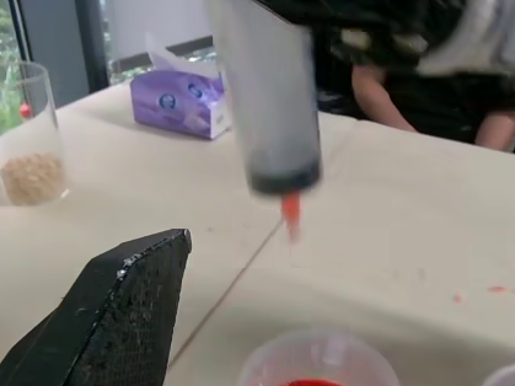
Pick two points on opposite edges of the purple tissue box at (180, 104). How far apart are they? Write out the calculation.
Actual size ≈ 7.4 cm
Endpoints: (177, 130), (185, 72)
Apparent size = sqrt((185 - 177)^2 + (130 - 72)^2) = 59 px
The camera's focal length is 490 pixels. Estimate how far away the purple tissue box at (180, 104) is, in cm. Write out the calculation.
Distance = focal length * actual size / apparent size = 490 * 7.4 / 59 = 61.5 cm
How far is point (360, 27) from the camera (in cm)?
20.0
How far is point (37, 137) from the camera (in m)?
0.448
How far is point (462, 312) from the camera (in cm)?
39.5
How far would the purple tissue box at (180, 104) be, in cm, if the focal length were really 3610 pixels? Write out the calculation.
Distance = focal length * actual size / apparent size = 3610 * 7.4 / 59 = 452.8 cm
